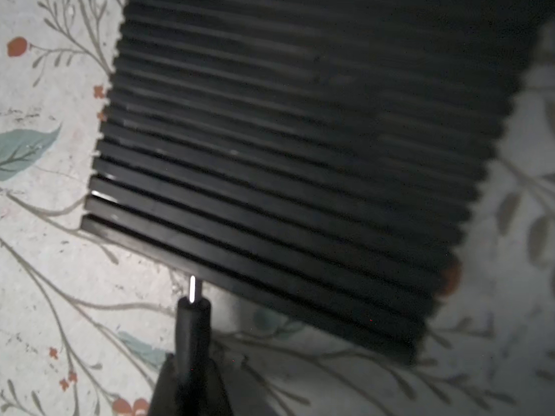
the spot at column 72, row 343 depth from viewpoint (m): 0.100
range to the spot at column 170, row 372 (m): 0.081
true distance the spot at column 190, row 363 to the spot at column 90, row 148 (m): 0.061
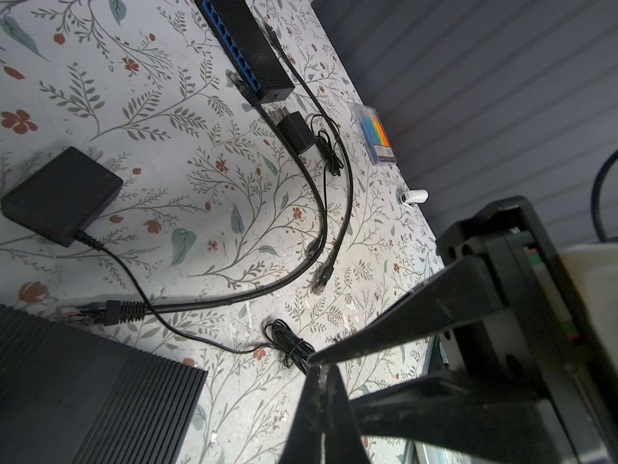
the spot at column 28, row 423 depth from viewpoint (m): 0.131
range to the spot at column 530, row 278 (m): 0.089
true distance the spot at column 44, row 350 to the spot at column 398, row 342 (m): 0.176
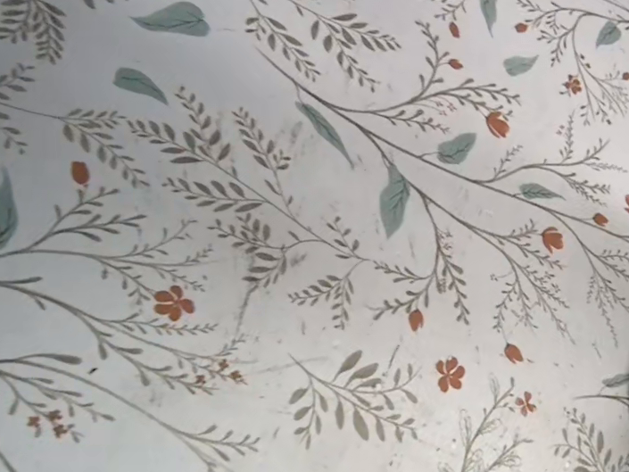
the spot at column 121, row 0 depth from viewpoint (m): 0.339
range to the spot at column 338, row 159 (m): 0.331
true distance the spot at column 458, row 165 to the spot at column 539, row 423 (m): 0.144
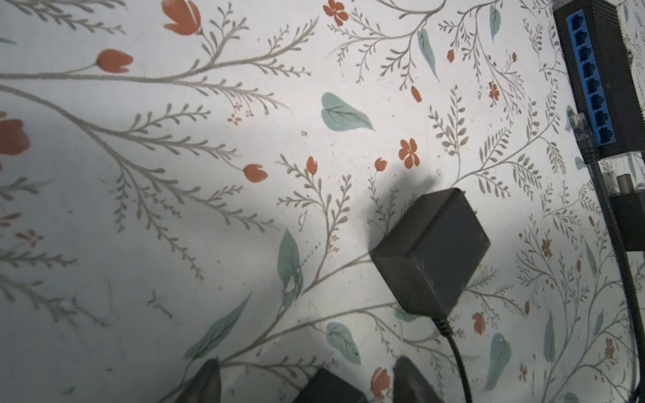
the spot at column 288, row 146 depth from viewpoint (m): 0.140
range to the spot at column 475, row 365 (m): 0.182
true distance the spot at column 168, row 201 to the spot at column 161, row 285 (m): 0.027
